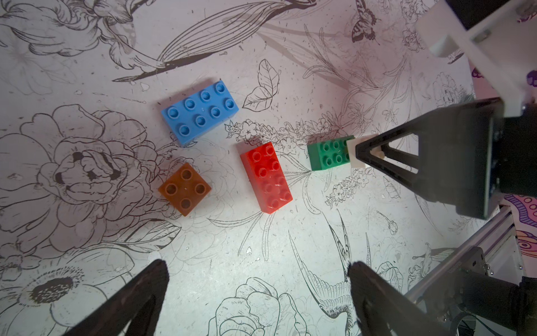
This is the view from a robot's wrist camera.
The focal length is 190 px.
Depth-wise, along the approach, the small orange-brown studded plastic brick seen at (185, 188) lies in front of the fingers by 0.073 m.
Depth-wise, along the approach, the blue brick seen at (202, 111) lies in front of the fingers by 0.113 m.
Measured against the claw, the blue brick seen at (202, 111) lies left.
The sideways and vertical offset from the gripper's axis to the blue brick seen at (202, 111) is 0.053 m to the left and 0.051 m up.
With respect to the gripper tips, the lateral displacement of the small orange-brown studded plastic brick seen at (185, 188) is 0.064 m to the left.
